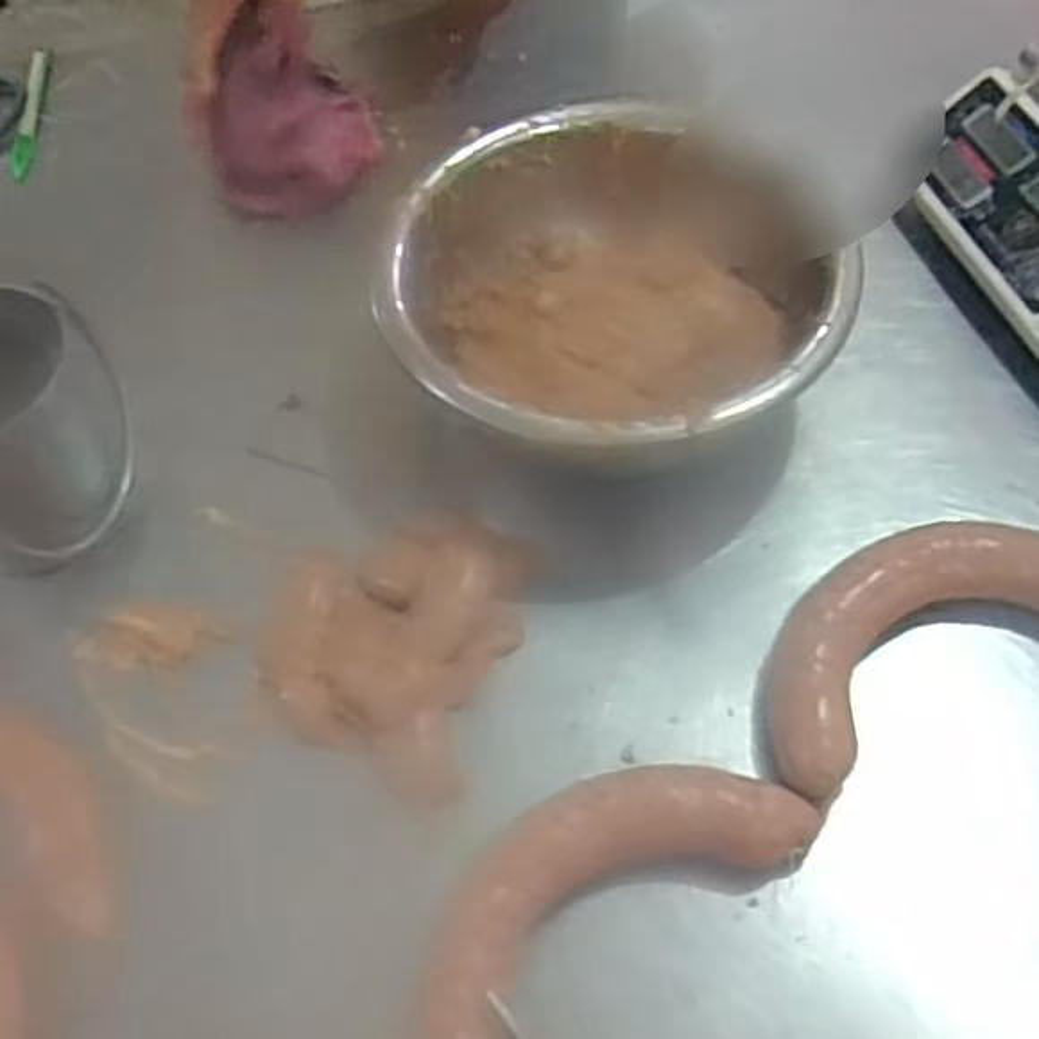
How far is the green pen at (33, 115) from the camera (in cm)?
94.8
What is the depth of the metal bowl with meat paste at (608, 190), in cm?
70.1
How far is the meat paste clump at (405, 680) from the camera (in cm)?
63.3
